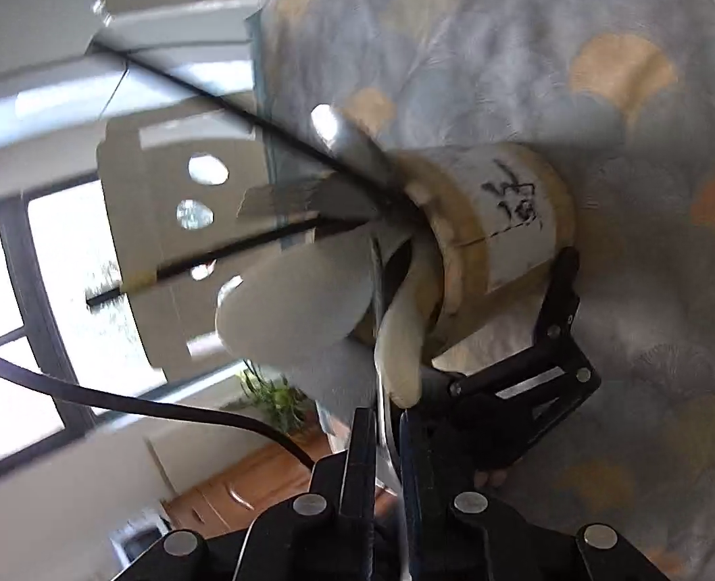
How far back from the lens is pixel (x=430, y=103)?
25.9 cm.
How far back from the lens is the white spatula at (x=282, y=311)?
16.1 cm.
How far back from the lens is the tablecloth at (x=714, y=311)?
15.9 cm.
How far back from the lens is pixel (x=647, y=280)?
18.7 cm.
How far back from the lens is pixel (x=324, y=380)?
17.8 cm.
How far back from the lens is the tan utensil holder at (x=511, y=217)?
16.2 cm.
